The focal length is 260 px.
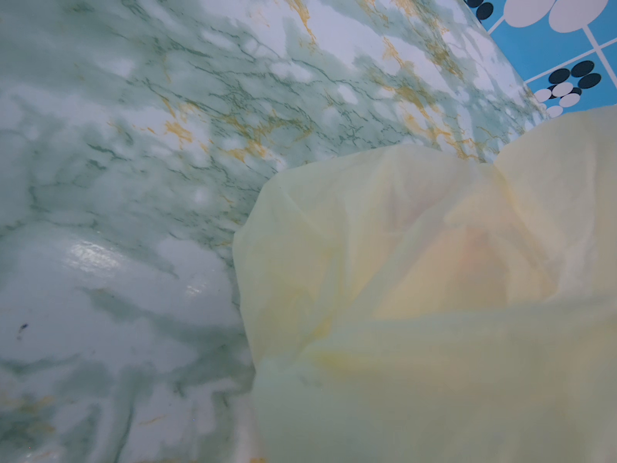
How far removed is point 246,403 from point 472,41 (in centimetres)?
41.7

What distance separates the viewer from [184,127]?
0.444 feet

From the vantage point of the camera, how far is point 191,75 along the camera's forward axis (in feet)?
0.46

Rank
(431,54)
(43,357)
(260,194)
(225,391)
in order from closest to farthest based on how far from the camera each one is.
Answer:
(43,357)
(225,391)
(260,194)
(431,54)

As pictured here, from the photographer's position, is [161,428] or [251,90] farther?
[251,90]

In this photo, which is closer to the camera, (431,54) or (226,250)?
(226,250)

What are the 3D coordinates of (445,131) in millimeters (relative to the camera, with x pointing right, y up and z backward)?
(135, 92, -245)

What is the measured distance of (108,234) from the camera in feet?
0.38

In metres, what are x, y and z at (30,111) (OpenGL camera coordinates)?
(-0.114, 0.046, -0.109)

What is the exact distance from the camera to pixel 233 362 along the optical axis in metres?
0.13

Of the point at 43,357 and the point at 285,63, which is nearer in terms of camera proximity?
the point at 43,357

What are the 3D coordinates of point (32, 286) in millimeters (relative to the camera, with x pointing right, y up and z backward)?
(-104, -19, -104)

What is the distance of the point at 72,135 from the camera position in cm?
11.4

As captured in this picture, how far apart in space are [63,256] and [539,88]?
60.1 centimetres

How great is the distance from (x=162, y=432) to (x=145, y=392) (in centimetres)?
1.8

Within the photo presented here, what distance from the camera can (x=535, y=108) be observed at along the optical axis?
36.4cm

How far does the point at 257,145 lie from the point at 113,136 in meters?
0.07

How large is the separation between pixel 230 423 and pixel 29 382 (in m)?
0.08

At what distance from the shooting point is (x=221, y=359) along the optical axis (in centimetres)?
13.0

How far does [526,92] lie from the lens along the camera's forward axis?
35.9cm

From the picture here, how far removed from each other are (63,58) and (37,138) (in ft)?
0.12

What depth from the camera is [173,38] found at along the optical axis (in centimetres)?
13.8

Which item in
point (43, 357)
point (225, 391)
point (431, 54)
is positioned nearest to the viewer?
point (43, 357)
